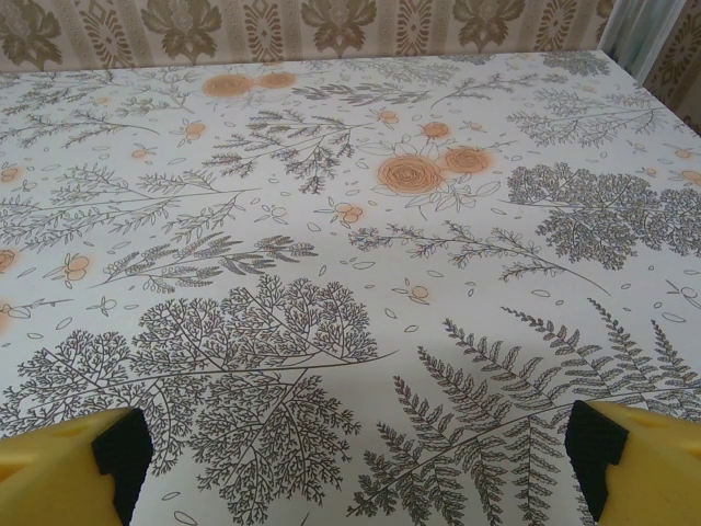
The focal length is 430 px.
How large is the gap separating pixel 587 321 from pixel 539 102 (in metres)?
0.206

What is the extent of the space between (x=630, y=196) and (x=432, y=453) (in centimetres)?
20.2

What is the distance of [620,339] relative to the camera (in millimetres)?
191

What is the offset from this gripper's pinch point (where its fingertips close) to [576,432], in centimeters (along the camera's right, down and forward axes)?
(4.7, 0.1, -0.2)

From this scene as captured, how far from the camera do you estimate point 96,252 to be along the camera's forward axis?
22.5cm

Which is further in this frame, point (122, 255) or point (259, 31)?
point (259, 31)

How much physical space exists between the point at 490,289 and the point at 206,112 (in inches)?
9.61

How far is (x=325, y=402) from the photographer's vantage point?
172 mm

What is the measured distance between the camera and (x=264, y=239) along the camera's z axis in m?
0.232

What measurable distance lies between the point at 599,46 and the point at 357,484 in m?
0.480

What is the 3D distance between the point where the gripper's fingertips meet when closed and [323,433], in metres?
0.077

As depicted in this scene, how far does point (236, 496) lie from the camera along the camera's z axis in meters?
0.149

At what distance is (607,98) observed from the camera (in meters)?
0.336

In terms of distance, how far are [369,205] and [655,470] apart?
0.198m

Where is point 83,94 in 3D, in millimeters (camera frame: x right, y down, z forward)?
(-215, -134, 337)

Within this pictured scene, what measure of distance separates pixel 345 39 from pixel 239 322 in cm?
32.5

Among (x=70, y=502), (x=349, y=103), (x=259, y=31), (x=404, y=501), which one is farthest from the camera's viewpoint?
(x=259, y=31)

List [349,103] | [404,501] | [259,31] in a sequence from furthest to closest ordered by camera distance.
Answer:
[259,31] → [349,103] → [404,501]

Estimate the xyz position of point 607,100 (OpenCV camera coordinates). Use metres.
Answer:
(0.200, -0.128, 0.334)

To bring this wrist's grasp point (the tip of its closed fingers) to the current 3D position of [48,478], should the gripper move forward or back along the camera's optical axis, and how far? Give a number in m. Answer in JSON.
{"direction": "back", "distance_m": 0.028}

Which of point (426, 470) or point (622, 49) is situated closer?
point (426, 470)

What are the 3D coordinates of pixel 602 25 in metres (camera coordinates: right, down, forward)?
(0.247, -0.235, 0.419)

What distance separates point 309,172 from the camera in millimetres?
271

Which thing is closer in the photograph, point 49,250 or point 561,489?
point 561,489

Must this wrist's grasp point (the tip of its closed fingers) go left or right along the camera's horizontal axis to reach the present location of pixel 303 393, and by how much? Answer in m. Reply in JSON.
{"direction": "left", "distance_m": 0.021}

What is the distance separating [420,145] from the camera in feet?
0.954

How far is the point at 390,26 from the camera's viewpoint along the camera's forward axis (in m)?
0.405
